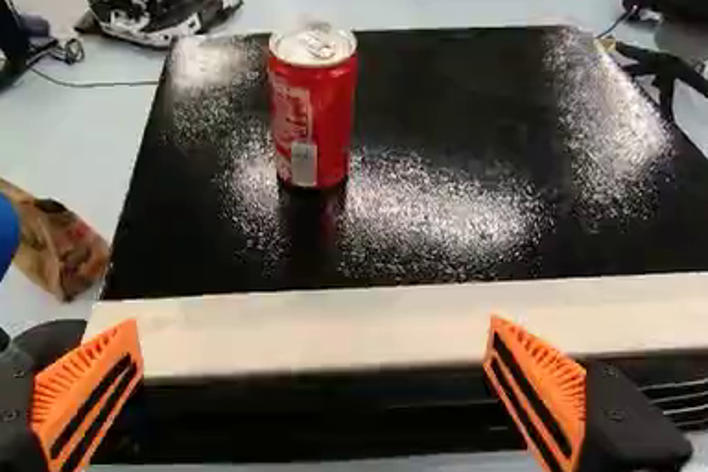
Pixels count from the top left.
How wide does the red soda can measure (meters)?
Answer:
Probably around 0.056m.
In this picture, how far from the camera is the pale strip (meters)?
Answer:
It's 0.260m away.
Whats the length of the red soda can
Measure in meters.
Answer:
Roughly 0.110m at its longest.
depth from camera for the red soda can
Measure in meters.
Answer:
Depth: 0.277m.
